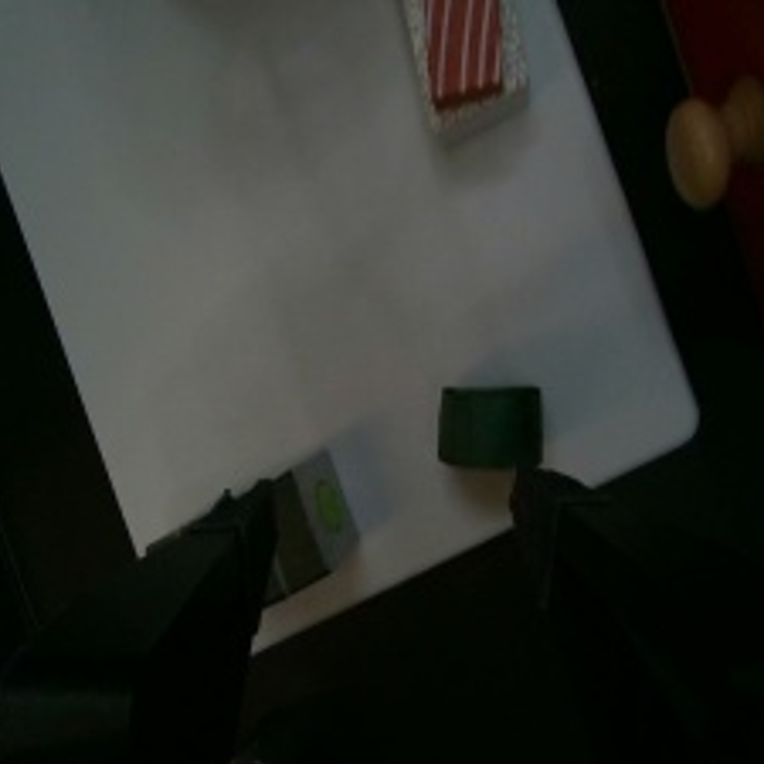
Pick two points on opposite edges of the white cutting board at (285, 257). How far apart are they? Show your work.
Physical span ≈ 27.1 cm
Opposite edges: (61, 338), (601, 144)
Apparent span = sqrt((601 - 61)^2 + (338 - 144)^2) = 574 px
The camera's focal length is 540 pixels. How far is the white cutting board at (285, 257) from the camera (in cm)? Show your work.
Depth = focal length * physical span / apparent span = 540 * 27.1 / 574 = 25.5 cm
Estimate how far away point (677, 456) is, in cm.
20.3
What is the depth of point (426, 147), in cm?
21.8
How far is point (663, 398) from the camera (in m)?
0.201
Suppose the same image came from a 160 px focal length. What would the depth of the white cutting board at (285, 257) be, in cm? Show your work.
Depth = focal length * physical span / apparent span = 160 * 27.1 / 574 = 7.6 cm
